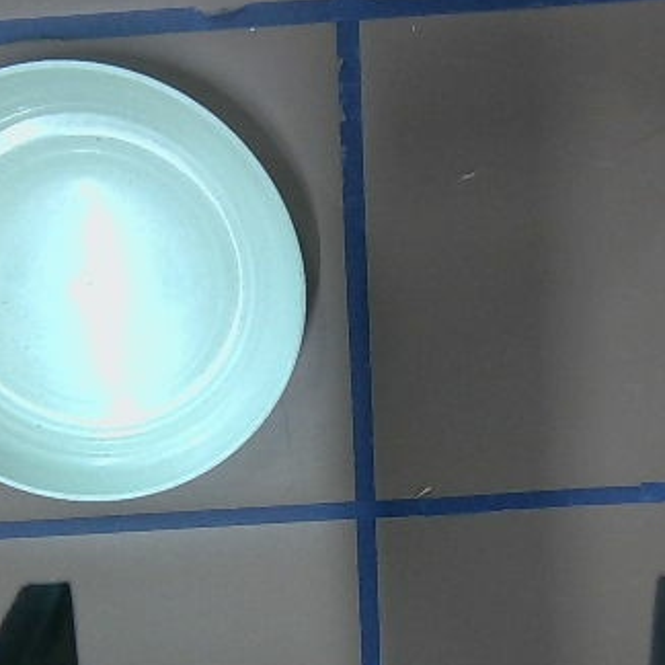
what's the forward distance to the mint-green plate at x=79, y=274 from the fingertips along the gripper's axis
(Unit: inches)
11.1 in
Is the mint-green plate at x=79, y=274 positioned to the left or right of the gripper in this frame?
left
